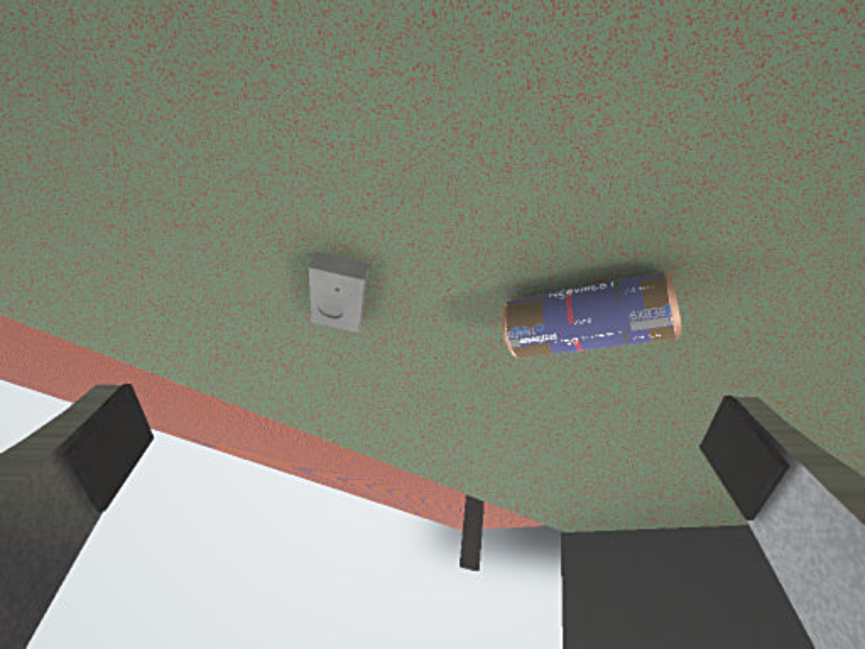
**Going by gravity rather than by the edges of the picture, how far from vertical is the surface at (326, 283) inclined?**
about 90°

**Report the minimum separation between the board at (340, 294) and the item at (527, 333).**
about 12 cm

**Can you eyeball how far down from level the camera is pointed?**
about 33°

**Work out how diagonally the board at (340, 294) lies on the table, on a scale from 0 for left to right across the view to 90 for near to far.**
about 79°

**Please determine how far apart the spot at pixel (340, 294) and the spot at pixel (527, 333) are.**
about 17 cm

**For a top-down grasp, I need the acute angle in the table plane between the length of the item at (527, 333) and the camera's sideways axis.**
about 27°

